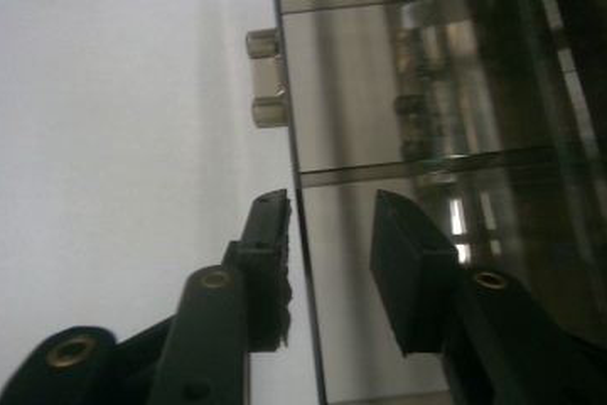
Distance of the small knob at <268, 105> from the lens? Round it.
Close to 12 cm.
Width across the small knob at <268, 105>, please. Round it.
1 cm or so.
